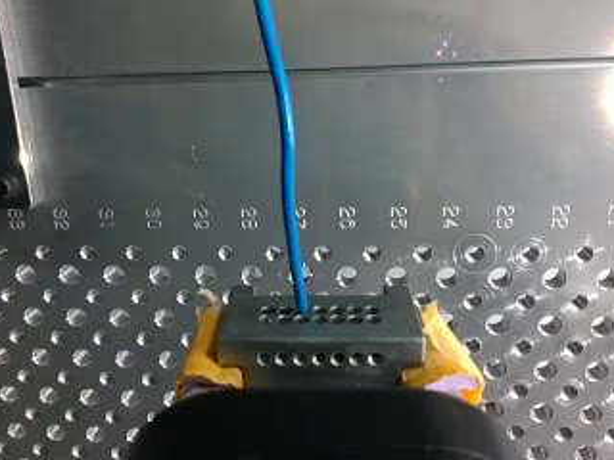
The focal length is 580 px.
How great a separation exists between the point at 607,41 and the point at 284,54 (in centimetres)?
11.2

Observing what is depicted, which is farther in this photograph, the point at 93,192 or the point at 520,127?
the point at 93,192

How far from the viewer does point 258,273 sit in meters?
0.239

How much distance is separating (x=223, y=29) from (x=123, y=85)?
0.146 ft

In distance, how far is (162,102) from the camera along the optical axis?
224mm

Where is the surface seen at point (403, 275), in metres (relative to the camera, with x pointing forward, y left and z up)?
(0.233, -0.039, -0.018)

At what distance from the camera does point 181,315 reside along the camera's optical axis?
0.815 ft

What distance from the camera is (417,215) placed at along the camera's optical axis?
0.225 meters

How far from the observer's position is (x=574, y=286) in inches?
8.86

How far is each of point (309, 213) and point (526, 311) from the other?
95 millimetres

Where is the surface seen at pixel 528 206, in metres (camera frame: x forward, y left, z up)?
(0.219, -0.084, 0.009)

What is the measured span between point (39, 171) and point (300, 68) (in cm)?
11.5

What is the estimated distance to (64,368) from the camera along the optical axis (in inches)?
10.35

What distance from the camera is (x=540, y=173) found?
21.5 cm

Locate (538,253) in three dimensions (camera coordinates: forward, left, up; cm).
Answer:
(22.3, -8.9, -0.9)

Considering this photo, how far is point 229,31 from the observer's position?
0.214 metres

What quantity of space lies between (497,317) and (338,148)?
0.094m

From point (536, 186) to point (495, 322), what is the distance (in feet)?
0.188

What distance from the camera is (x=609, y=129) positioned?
0.682ft

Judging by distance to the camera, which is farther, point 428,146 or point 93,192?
point 93,192
